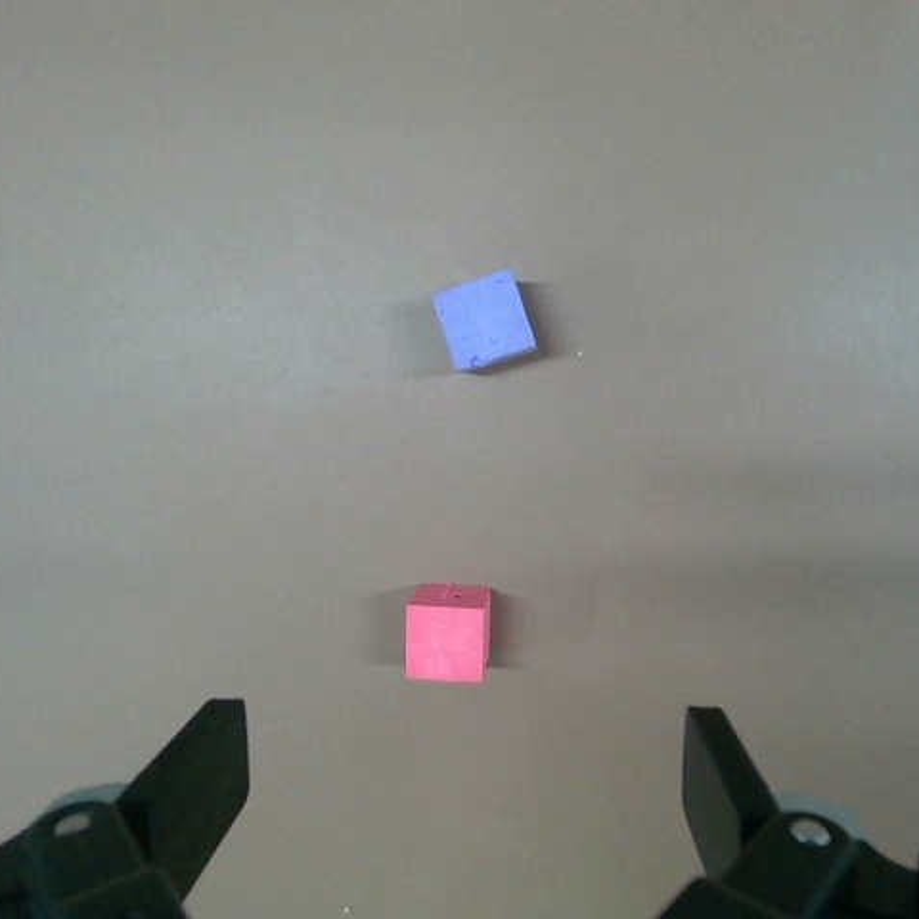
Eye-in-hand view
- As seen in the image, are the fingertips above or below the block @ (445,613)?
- Below.
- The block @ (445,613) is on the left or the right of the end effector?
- Left.
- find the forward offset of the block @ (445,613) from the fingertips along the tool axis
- 0.392 meters.
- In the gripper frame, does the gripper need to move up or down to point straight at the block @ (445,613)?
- Down.
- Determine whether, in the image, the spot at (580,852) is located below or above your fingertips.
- Below.
